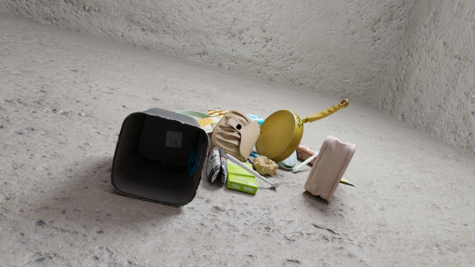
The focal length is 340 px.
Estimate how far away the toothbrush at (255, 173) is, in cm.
99.6
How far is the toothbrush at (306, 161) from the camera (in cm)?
124.0
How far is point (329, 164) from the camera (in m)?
1.06
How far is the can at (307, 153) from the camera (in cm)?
132.0
